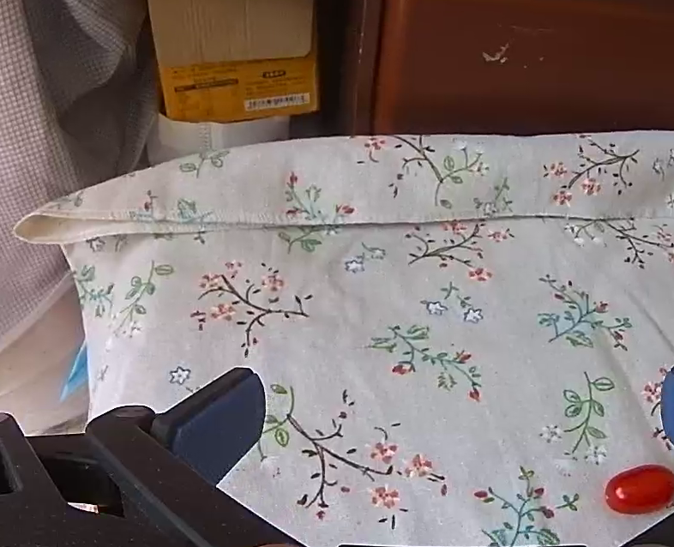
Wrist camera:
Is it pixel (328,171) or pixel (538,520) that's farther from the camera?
Pixel (328,171)
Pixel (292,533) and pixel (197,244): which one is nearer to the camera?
Pixel (292,533)
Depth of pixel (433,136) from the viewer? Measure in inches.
13.7 inches
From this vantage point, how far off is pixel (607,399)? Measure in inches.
10.7 inches
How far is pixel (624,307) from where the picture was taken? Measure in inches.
12.2 inches
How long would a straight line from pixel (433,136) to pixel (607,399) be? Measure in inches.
6.7 inches
